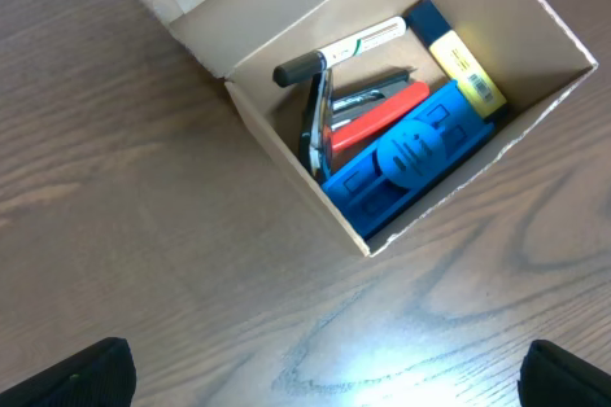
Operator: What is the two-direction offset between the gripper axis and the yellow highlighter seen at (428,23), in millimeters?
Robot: 87 millimetres to the right; 61 millimetres up
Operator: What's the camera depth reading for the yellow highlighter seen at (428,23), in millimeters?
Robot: 347 millimetres
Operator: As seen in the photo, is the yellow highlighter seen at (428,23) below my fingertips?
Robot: no
